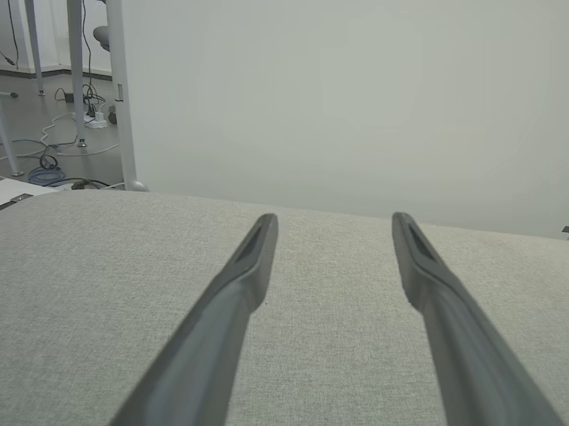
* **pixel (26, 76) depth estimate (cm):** 231
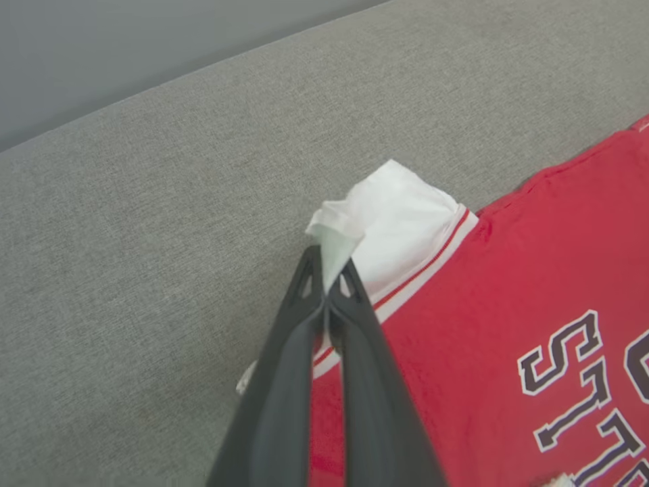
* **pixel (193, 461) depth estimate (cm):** 16
